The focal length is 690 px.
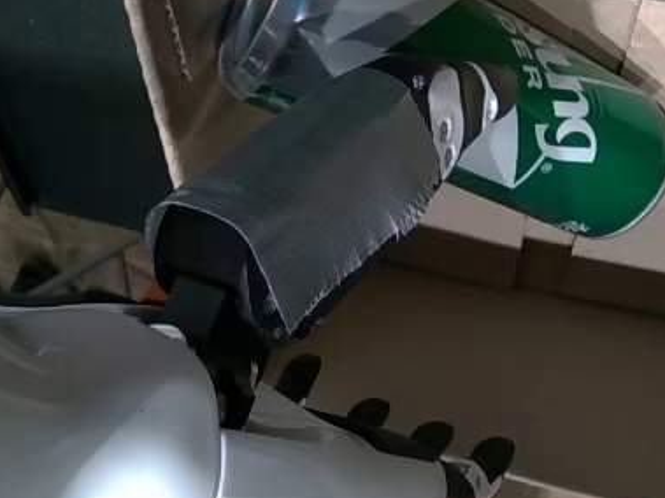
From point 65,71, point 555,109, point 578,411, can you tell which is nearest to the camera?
point 555,109

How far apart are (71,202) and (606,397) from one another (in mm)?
323

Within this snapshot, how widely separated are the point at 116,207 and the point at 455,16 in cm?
27.1

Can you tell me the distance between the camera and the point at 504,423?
0.277m

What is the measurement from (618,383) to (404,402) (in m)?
0.093

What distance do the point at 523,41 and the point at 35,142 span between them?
0.295 meters

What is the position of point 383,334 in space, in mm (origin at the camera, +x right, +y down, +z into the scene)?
(24, 39, 318)

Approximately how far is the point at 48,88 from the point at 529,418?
29.0 centimetres

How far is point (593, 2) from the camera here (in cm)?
23.1

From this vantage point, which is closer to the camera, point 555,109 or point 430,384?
point 555,109

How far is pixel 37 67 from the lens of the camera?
0.358 meters

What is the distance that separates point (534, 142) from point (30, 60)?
0.873 ft

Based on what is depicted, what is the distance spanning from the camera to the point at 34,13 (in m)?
0.334

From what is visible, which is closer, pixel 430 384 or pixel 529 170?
pixel 529 170

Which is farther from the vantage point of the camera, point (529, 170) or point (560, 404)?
point (560, 404)

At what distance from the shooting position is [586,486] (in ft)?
0.831

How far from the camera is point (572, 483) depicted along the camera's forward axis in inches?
10.00

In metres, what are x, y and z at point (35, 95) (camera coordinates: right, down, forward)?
(-0.158, -0.083, 0.372)

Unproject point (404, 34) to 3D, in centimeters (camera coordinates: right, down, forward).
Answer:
(2.2, -6.6, 20.9)

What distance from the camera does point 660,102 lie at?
0.247m

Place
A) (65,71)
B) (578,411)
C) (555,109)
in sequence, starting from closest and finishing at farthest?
(555,109) < (578,411) < (65,71)

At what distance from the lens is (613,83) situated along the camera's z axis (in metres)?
0.230

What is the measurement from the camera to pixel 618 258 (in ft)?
0.999
